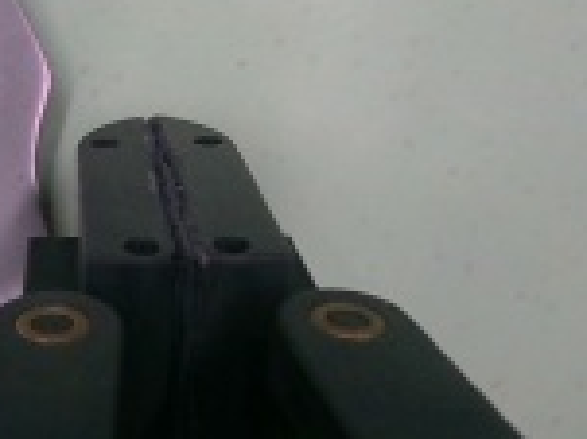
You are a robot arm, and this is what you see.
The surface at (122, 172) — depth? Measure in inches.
Around 3.7 inches
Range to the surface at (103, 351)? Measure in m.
Around 0.069 meters
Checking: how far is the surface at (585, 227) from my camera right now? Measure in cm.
Around 13.2 centimeters
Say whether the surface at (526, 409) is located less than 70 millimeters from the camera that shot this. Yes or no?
No
